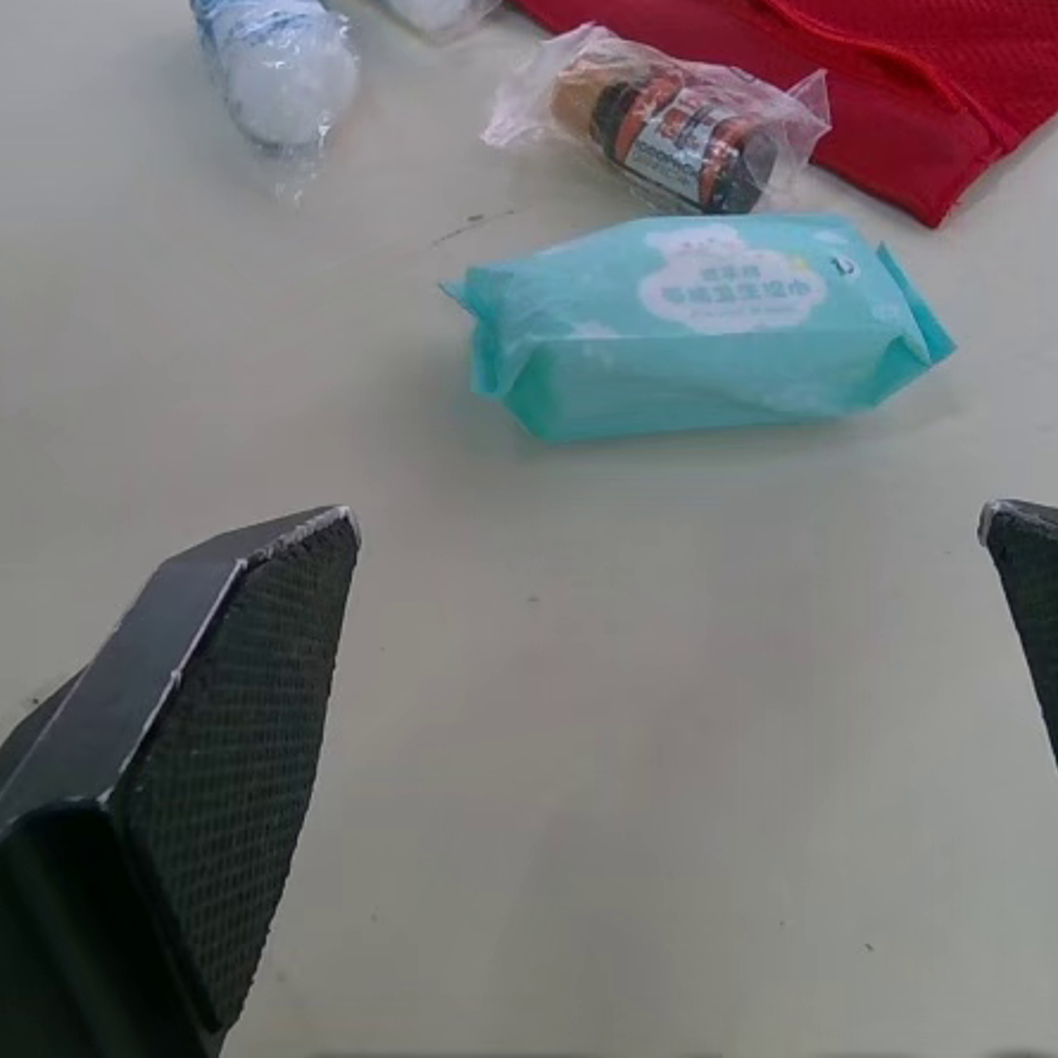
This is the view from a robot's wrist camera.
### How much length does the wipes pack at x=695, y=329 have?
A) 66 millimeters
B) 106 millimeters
B) 106 millimeters

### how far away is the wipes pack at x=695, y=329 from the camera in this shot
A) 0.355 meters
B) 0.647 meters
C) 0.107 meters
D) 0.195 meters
D) 0.195 meters

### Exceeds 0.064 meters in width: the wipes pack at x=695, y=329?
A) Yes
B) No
B) No

